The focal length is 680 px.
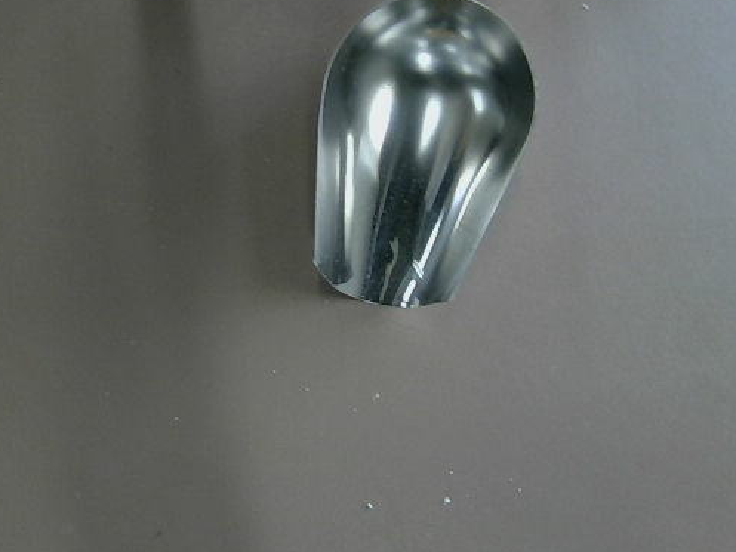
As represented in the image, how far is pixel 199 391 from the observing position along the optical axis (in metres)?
0.344

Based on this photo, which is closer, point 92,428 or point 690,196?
point 92,428

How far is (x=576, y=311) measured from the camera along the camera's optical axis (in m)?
0.361

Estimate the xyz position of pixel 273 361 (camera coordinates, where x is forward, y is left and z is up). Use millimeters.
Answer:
(347, 48, -44)

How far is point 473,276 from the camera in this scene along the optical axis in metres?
0.355

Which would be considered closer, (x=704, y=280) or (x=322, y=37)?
(x=322, y=37)

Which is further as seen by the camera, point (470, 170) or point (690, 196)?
point (690, 196)

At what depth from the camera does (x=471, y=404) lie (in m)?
0.358

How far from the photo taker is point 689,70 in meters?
0.362

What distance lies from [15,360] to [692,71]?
37.7 centimetres

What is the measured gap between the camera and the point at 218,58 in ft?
1.113

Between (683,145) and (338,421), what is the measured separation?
230 mm

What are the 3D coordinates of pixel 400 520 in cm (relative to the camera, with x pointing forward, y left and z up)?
(35.6, -1.6, -12.5)

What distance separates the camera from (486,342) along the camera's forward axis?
1.173 feet

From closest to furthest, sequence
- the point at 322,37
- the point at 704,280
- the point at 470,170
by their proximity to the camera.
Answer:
1. the point at 470,170
2. the point at 322,37
3. the point at 704,280

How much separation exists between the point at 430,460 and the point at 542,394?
0.221ft

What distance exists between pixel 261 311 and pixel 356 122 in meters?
0.106

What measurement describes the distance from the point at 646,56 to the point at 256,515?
31.0 cm

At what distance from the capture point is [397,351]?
353 millimetres

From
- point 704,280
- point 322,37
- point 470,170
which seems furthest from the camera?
point 704,280

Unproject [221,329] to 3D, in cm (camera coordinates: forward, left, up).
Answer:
(34.4, 7.4, -2.7)

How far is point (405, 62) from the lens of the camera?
31.8cm

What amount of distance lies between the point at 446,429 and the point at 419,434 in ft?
0.046
